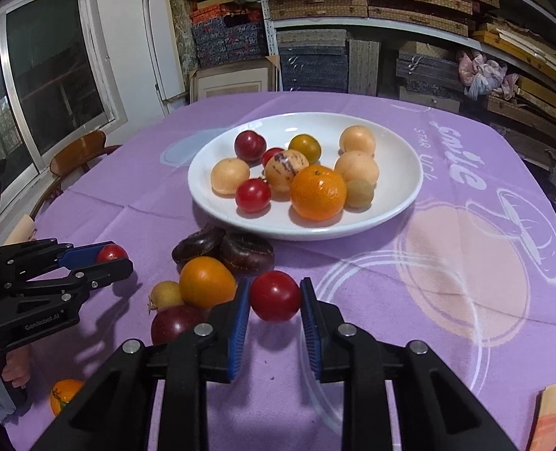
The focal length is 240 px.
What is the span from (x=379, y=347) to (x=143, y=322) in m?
0.17

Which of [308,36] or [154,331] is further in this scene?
[308,36]

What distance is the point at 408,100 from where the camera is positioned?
975 millimetres

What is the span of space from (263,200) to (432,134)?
35.9cm

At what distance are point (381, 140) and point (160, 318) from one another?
30.6 centimetres

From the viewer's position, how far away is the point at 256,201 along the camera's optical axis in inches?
8.07

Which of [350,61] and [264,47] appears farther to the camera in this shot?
[264,47]

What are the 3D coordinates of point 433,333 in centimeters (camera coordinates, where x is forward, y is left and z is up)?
(12.6, -10.8, -7.4)

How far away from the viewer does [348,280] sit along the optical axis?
16.8 centimetres

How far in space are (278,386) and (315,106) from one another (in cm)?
52.0

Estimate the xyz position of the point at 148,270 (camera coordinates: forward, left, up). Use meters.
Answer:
(0.194, 0.120, -0.041)

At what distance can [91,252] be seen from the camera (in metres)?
0.16

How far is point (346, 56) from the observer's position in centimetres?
99.2

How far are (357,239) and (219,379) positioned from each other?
16.4 cm

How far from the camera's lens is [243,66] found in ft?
3.83

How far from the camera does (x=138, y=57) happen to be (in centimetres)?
98.0

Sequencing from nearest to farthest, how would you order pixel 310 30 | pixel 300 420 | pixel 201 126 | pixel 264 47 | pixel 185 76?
pixel 300 420 < pixel 201 126 < pixel 310 30 < pixel 264 47 < pixel 185 76

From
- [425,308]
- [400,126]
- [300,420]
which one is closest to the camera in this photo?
[300,420]

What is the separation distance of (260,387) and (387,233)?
0.16 meters

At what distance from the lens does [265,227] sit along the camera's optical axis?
16.5cm

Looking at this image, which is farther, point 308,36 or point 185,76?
point 185,76

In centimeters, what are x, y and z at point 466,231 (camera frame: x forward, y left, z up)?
(18.4, -19.0, -0.5)

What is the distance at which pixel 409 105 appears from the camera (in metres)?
0.48
